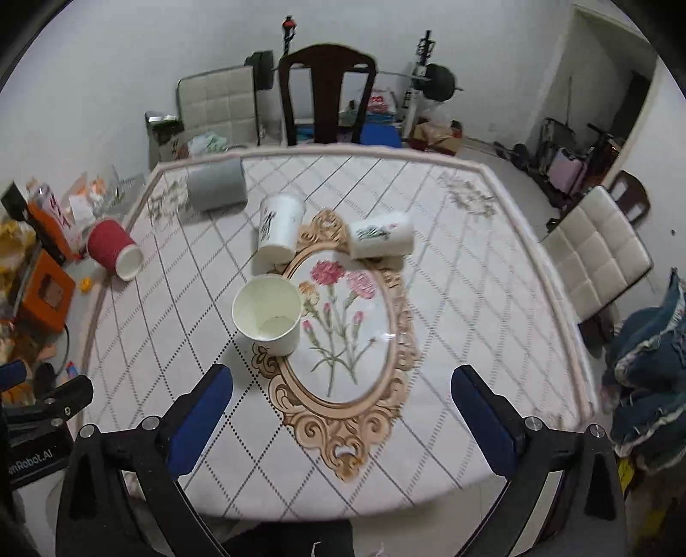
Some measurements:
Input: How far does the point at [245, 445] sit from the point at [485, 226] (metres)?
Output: 0.571
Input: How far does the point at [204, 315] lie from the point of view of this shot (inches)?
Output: 13.3
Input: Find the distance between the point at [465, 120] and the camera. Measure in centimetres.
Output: 200.9
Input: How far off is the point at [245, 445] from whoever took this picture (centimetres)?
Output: 25.7
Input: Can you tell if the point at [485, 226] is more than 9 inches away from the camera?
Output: yep
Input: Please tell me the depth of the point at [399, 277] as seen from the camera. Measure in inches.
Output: 15.6
